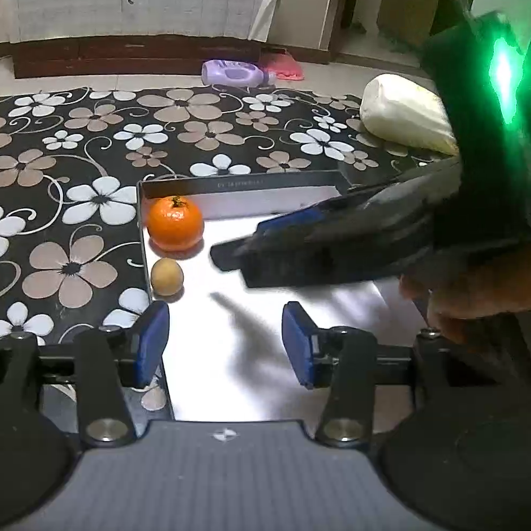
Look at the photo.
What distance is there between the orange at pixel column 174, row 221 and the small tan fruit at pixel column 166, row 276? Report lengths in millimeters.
Roughly 44 mm
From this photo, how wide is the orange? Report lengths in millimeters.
Roughly 41 mm
